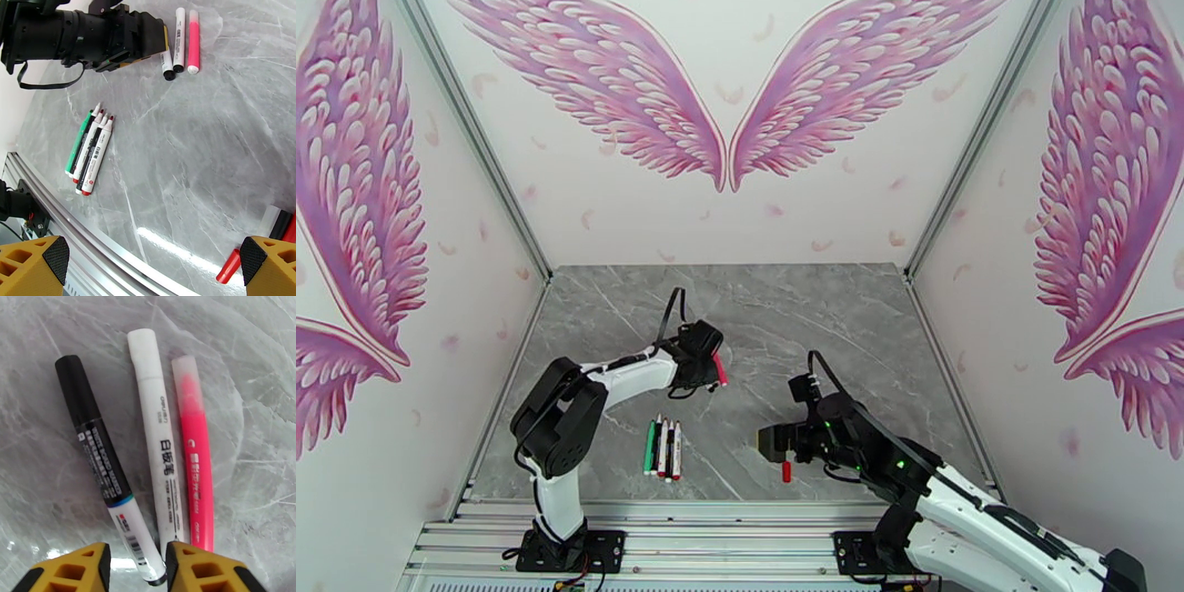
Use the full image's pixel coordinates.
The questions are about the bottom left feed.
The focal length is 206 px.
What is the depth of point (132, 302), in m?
0.112
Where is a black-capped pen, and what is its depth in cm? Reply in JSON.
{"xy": [96, 447], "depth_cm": 9.7}
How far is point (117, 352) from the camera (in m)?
0.112
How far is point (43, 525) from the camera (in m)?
0.105
